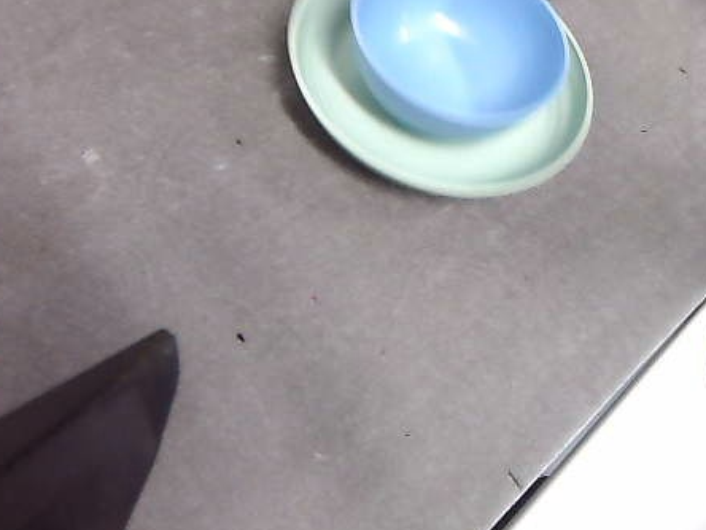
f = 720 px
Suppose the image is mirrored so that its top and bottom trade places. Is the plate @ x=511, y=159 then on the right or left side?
right
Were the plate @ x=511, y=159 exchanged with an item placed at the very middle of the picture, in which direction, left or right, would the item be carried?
right
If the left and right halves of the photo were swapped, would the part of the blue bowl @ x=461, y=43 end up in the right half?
no
